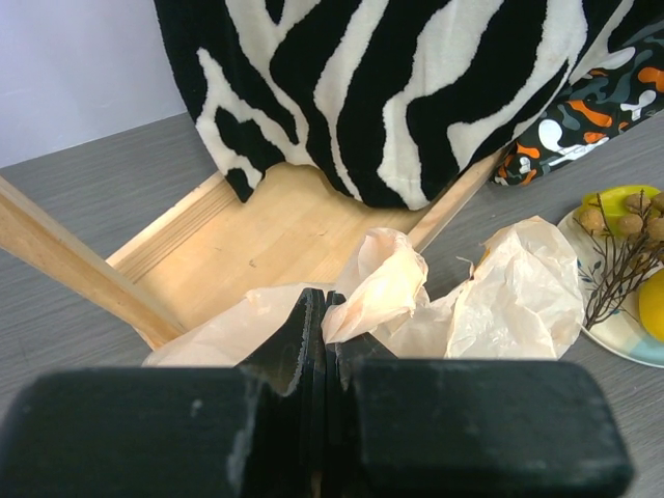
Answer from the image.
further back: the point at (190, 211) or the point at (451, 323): point at (190, 211)
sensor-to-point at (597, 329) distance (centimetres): 43.6
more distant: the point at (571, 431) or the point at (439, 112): point at (439, 112)
